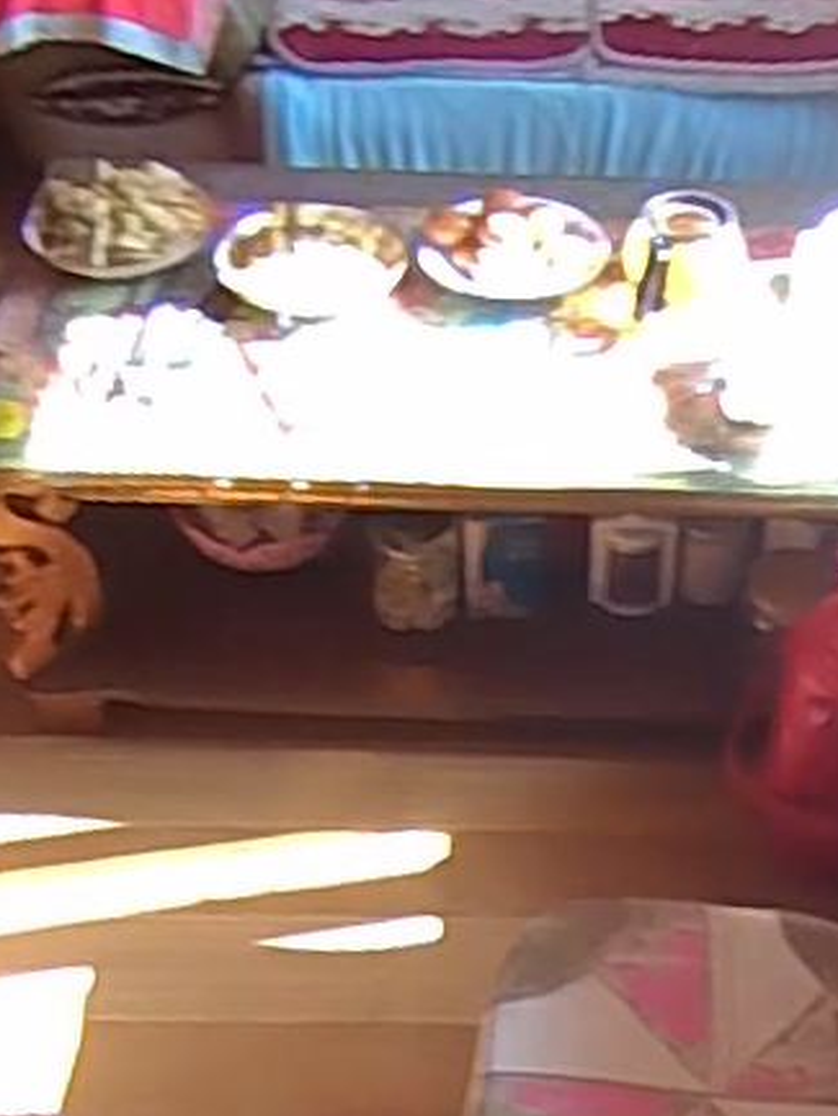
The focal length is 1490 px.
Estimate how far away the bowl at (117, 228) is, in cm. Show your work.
Edge pixels: (23, 217), (214, 225)
Physical size ≈ 21.5 cm
Apparent size = √((214 - 23)² + (225 - 217)²) = 191 px
Distance = focal length · physical size / apparent size = 1490 · 21.5 / 191 = 167.7 cm
